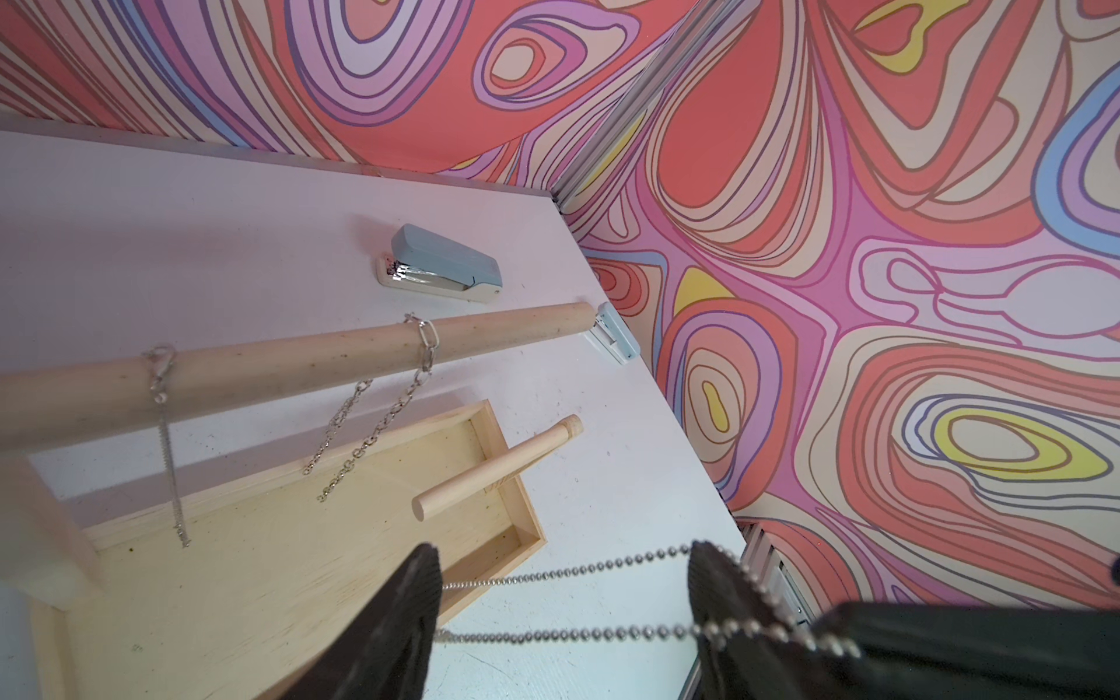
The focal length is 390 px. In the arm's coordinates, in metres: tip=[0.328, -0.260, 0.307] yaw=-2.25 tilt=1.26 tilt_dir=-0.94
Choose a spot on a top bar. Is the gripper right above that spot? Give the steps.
Top bar: at (273, 370)
Where the gripper would land: (296, 652)
Gap right in the picture ≈ -0.074 m
Gap up in the picture ≈ 0.048 m
Picture right, in the arm's axes = (cos(yaw), sin(yaw)) = (cos(-2.25), sin(-2.25)) = (-0.628, -0.778)
Picture up, in the arm's axes = (-sin(yaw), cos(yaw)) = (0.778, -0.628)
Move = gap right × picture right + gap up × picture up = -0.074 × (-0.628, -0.778) + 0.048 × (0.778, -0.628) = (0.084, 0.027) m
Goal = tip + move = (0.328, -0.260) + (0.084, 0.027) = (0.412, -0.233) m
Distance to move = √(0.084² + 0.027²) = 0.088 m
Lined up (within 0.02 m)? 0.088 ≥ 0.02, so no
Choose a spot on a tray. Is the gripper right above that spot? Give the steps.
Tray: at (241, 576)
Where the gripper would land: (296, 652)
Gap right in the picture ≈ -0.049 m
Gap up in the picture ≈ 0.038 m
Picture right, in the arm's axes = (cos(yaw), sin(yaw)) = (cos(-2.25), sin(-2.25)) = (-0.628, -0.778)
Picture up, in the arm's axes = (-sin(yaw), cos(yaw)) = (0.778, -0.628)
Move = gap right × picture right + gap up × picture up = -0.049 × (-0.628, -0.778) + 0.038 × (0.778, -0.628) = (0.060, 0.014) m
Goal = tip + move = (0.328, -0.260) + (0.060, 0.014) = (0.388, -0.246) m
Distance to move = √(0.060² + 0.014²) = 0.062 m
Lined up (within 0.02 m)? 0.062 ≥ 0.02, so no
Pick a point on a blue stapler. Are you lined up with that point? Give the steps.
Blue stapler: at (443, 264)
Where the gripper would land: (296, 652)
Gap right in the picture ≈ 0.011 m
Gap up in the picture ≈ 0.338 m
Picture right, in the arm's axes = (cos(yaw), sin(yaw)) = (cos(-2.25), sin(-2.25)) = (-0.628, -0.778)
Picture up, in the arm's axes = (-sin(yaw), cos(yaw)) = (0.778, -0.628)
Move = gap right × picture right + gap up × picture up = 0.011 × (-0.628, -0.778) + 0.338 × (0.778, -0.628) = (0.256, -0.221) m
Goal = tip + move = (0.328, -0.260) + (0.256, -0.221) = (0.584, -0.481) m
Distance to move = √(0.256² + (-0.221)²) = 0.338 m
Lined up (within 0.02 m)? 0.338 ≥ 0.02, so no
